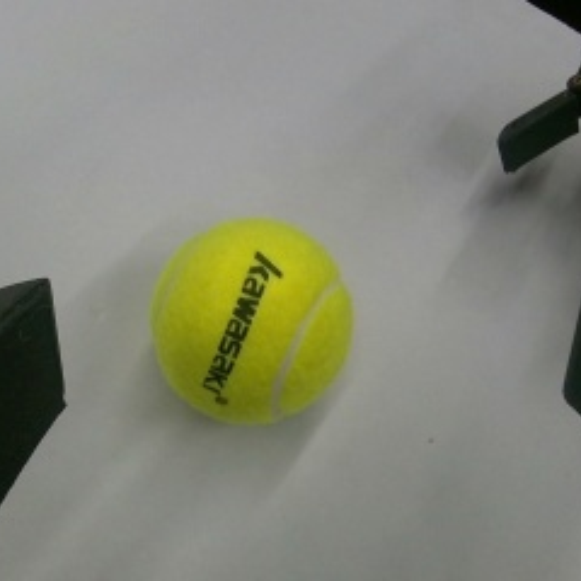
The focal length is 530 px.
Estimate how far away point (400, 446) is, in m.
0.20
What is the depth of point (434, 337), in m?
0.23
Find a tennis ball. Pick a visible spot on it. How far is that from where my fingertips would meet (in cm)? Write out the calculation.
Where the fingertips would meet: pixel (303, 300), depth ≈ 11.2 cm
Tennis ball: pixel (250, 311), depth ≈ 14.4 cm
Ahead = object depth - fingertip depth = 14.4 - 11.2 = 3.2 cm
Right of the fingertips ≈ -1.2 cm
Down from the fingertips ≈ 0.4 cm
Straight-line distance = √(ahead² + right² + down²) = √(3.2² + (-1.2)² + 0.4²) = 3.4 cm
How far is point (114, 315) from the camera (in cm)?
20.1
